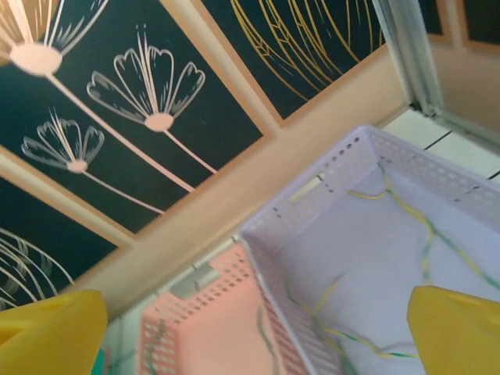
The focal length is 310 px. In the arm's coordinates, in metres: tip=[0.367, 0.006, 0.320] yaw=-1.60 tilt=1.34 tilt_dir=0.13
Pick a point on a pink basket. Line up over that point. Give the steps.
Pink basket: at (211, 328)
Where the gripper would land: below the picture
Offset right in the picture: about -0.285 m
Offset up in the picture: about 0.167 m
Picture right, in the arm's axes = (cos(yaw), sin(yaw)) = (cos(-1.60), sin(-1.60)) = (-0.029, -1.000)
Picture up, in the arm's axes = (-sin(yaw), cos(yaw)) = (1.000, -0.029)
Move = offset right * picture right + offset up * picture up = -0.285 * (-0.029, -1.000) + 0.167 * (1.000, -0.029) = (0.175, 0.280) m
Goal = tip + move = (0.367, 0.006) + (0.175, 0.280) = (0.542, 0.286) m
Distance to move = sqrt(0.175^2 + 0.280^2) = 0.330 m
Lined up to begin with (within 0.02 m)? 0.330 >= 0.02, so no
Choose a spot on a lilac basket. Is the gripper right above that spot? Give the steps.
Lilac basket: at (312, 187)
Where the gripper would land: below the picture
Offset right in the picture: about -0.057 m
Offset up in the picture: about 0.313 m
Picture right, in the arm's axes = (cos(yaw), sin(yaw)) = (cos(-1.60), sin(-1.60)) = (-0.029, -1.000)
Picture up, in the arm's axes = (-sin(yaw), cos(yaw)) = (1.000, -0.029)
Move = offset right * picture right + offset up * picture up = -0.057 * (-0.029, -1.000) + 0.313 * (1.000, -0.029) = (0.315, 0.048) m
Goal = tip + move = (0.367, 0.006) + (0.315, 0.048) = (0.682, 0.054) m
Distance to move = sqrt(0.315^2 + 0.048^2) = 0.319 m
Lined up (within 0.02 m)? 0.319 >= 0.02, so no
